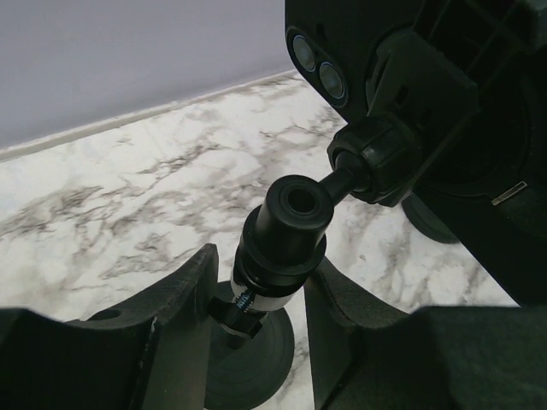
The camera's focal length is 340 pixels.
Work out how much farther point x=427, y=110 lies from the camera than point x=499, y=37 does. Roughly 2.0 cm
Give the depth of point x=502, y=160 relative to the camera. Roughly 9.8 cm
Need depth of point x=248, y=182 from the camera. Roughly 40.2 cm
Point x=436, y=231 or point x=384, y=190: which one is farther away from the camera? Point x=436, y=231
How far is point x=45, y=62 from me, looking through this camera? Roughly 31.6 cm
